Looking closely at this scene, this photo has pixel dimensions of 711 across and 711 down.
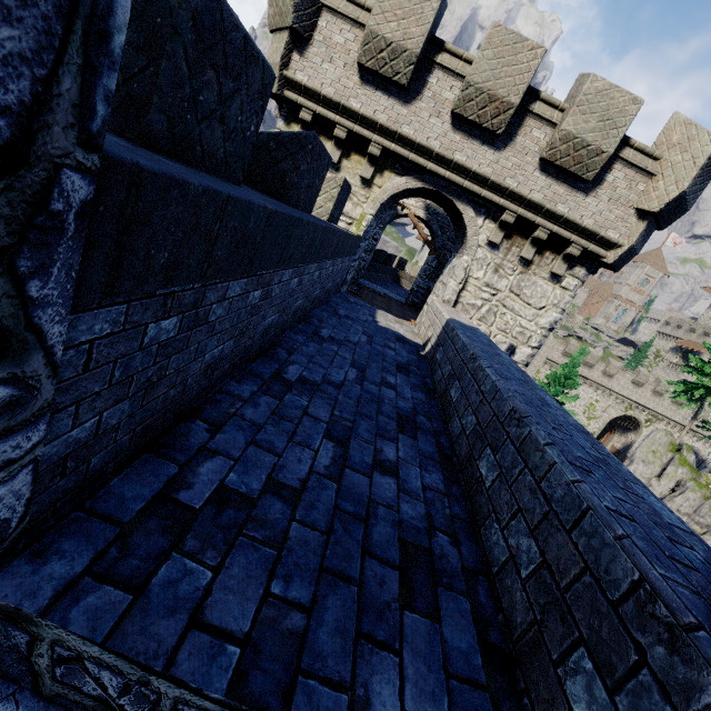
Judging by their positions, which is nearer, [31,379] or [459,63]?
[31,379]

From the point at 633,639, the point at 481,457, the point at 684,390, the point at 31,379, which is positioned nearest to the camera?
the point at 31,379

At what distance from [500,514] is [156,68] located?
12.4ft

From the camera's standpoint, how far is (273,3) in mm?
8727

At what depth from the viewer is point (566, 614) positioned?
76.0 inches

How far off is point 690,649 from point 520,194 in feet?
32.4

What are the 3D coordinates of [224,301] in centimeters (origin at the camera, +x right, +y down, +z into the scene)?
(-94, -39, 257)

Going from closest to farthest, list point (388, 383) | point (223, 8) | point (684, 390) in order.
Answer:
point (223, 8), point (388, 383), point (684, 390)

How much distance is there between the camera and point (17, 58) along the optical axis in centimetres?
75

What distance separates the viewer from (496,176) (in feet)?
30.0

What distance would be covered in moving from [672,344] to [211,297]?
88142 mm

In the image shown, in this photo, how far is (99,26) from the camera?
0.88 meters

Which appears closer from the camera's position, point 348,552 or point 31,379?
point 31,379

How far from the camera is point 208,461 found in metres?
2.49

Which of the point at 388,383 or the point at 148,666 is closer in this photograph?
the point at 148,666

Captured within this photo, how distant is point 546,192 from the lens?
9148 mm

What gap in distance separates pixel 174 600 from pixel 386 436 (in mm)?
2602

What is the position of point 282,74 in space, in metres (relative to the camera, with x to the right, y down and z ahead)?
(-1.83, -7.06, 8.95)

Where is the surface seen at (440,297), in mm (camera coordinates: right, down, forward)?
(2536, -1741, 10609)

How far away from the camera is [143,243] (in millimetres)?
1452

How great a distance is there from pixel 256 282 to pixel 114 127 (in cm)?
132

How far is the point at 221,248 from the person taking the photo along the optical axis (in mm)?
2129

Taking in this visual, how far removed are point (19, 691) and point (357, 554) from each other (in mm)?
1648
